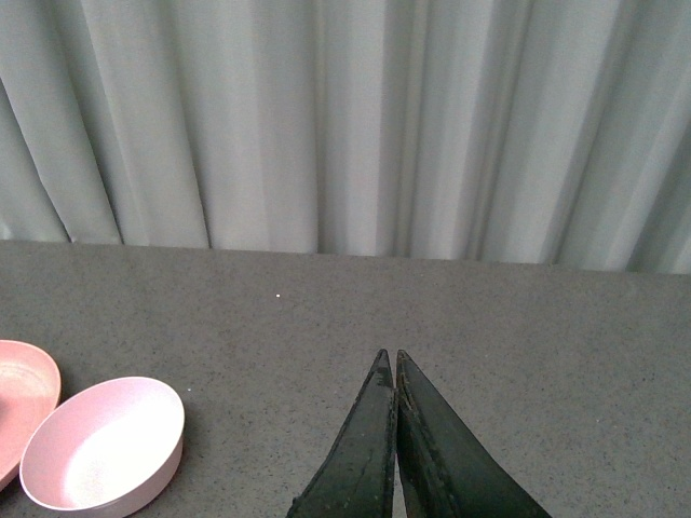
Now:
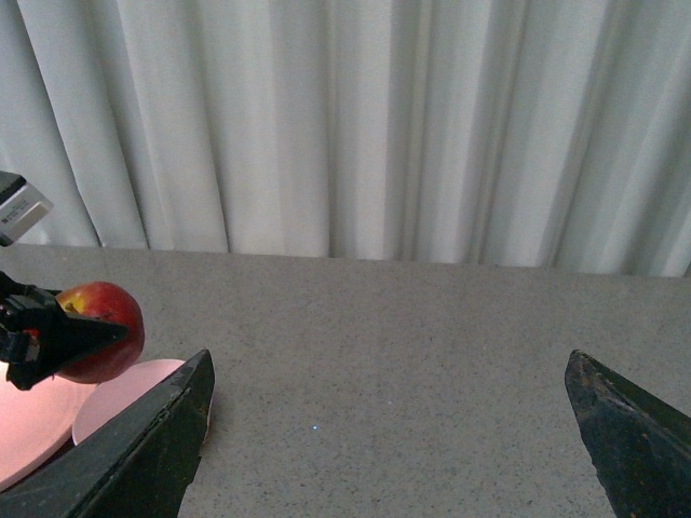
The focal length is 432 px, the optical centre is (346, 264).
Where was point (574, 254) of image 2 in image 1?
[579, 249]
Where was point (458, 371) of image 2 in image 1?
[458, 384]
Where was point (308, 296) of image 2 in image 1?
[294, 297]
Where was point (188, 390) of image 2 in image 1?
on the gripper
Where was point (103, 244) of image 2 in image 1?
[72, 239]
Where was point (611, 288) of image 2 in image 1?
[619, 287]
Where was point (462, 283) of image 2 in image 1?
[461, 282]
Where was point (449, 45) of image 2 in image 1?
[449, 22]
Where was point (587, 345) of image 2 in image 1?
[597, 352]
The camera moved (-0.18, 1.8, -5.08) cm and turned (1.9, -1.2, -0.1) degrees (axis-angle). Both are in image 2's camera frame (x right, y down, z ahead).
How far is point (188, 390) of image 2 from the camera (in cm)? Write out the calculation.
Match in image 1: it moves with the camera, so can't triangulate
Depth ≈ 8.4 cm
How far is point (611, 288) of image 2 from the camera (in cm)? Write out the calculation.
Match in image 1: (619, 287)
Lens distortion: small
Without the rotation = (619, 287) rotated by (-1.9, 1.2, 0.1) degrees = (632, 302)
Disparity in x = 632 - 611 = 21 px
Pixels from centre = 632 - 346 = 286 px
Depth = (focal length · move right - pixels from centre · move ahead) / disparity = (432 · (-0.18) - 286 · (-5.08)) / 21 = (-77.76 - (-1452.88)) / 21 = 1375.12 / 21 = 65.5 cm
